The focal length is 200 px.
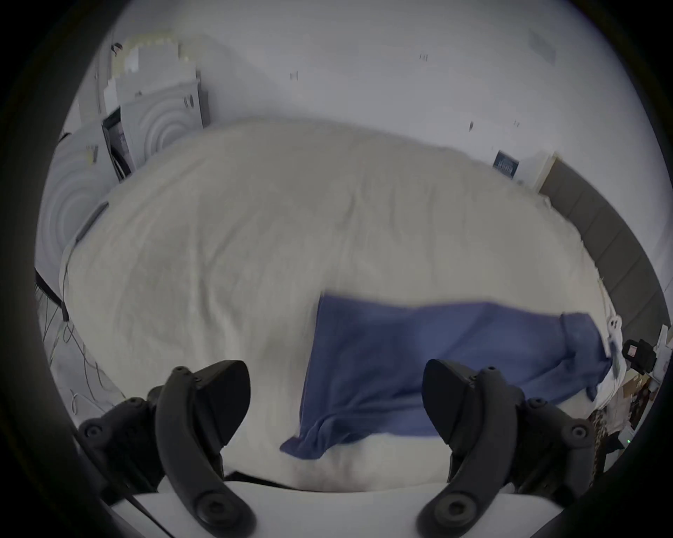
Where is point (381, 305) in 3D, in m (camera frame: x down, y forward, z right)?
(0.040, 0.213, 0.048)

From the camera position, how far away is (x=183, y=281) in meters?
0.207

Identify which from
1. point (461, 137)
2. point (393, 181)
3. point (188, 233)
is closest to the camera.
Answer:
point (188, 233)

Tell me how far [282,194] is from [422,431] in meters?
0.390

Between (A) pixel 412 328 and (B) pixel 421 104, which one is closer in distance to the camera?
(A) pixel 412 328

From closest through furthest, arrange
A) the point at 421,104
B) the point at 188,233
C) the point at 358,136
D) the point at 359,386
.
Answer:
the point at 359,386 → the point at 188,233 → the point at 358,136 → the point at 421,104

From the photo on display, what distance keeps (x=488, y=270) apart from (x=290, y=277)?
1.037ft

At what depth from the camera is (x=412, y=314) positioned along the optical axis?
0.210 meters

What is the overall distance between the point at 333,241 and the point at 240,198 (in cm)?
19.6

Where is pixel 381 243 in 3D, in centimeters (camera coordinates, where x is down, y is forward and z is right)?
(-3.7, 27.8, 6.3)

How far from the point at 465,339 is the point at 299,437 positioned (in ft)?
0.680

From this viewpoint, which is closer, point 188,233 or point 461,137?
point 188,233

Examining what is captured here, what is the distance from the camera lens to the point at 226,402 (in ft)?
0.214

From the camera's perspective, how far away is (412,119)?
0.800 m

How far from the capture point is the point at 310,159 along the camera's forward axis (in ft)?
1.411

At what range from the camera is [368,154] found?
0.500 meters

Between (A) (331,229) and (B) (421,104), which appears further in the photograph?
(B) (421,104)

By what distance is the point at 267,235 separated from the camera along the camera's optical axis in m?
0.266

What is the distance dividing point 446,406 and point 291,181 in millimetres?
399

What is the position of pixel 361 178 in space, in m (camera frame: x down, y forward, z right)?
(-0.193, 0.390, 0.051)

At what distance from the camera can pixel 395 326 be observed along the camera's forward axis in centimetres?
19.9

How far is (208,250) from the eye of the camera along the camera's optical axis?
239 millimetres

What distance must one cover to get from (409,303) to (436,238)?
145 millimetres
